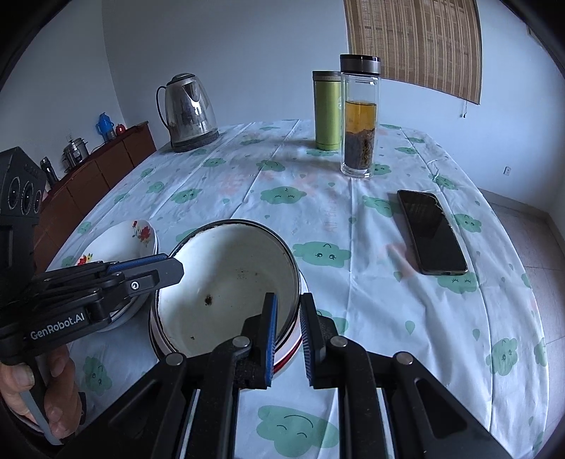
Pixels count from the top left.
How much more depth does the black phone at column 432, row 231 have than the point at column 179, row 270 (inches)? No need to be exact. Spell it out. Four inches.
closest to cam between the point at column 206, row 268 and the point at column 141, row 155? The point at column 206, row 268.
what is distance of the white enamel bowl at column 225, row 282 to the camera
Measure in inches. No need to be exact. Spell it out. Seven inches.
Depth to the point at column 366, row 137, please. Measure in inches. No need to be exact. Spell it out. Twelve inches.
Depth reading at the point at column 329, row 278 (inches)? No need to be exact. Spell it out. Nine inches.
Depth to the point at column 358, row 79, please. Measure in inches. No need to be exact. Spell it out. Ten inches.
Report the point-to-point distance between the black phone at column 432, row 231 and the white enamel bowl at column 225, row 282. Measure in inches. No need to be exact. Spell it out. Ten inches.
